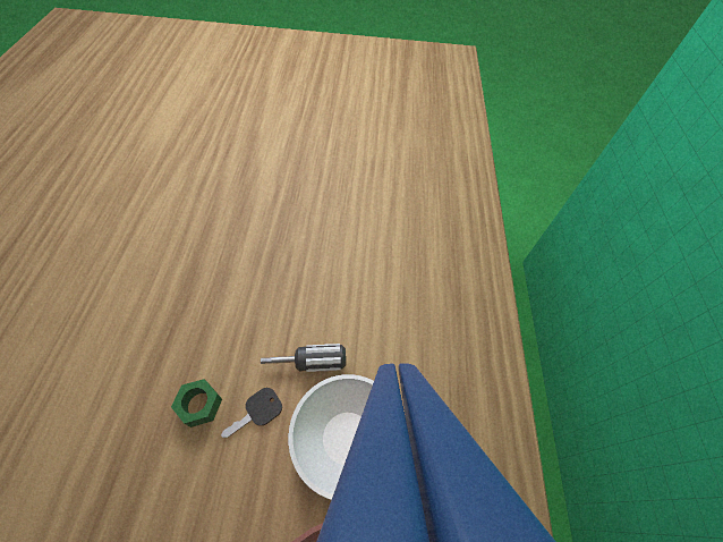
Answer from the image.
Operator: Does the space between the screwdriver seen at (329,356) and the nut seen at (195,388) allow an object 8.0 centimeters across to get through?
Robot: no
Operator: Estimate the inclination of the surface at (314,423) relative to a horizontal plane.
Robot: roughly 35°
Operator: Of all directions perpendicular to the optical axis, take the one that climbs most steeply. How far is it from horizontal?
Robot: roughly 33°
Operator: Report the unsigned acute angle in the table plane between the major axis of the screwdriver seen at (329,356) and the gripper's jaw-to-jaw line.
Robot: roughly 3°
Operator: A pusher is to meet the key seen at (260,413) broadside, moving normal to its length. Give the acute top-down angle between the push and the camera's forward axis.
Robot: roughly 38°
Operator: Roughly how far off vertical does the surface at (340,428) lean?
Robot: roughly 90°
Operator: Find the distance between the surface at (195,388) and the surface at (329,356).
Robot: roughly 11.5 centimeters
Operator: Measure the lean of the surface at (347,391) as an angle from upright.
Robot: roughly 47°
